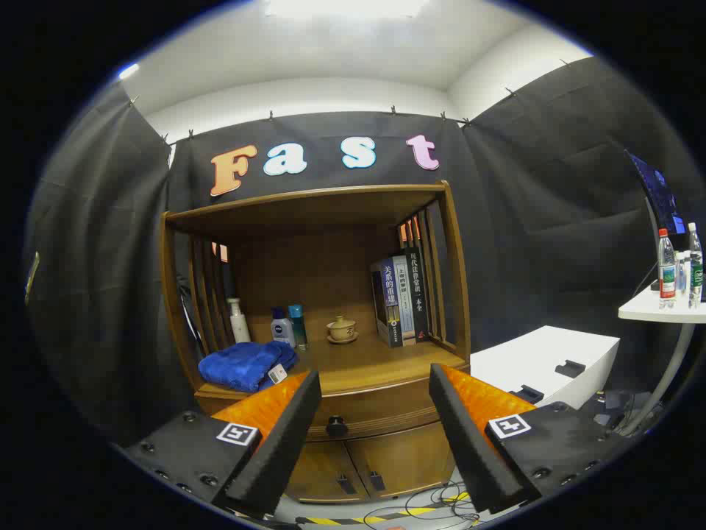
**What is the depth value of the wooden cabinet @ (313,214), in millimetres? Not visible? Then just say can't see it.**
That's 527mm.

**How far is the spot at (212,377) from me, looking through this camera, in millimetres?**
Close to 360mm.

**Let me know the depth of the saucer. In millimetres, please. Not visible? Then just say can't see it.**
Depth: 654mm.

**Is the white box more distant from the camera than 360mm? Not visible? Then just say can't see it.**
Yes.

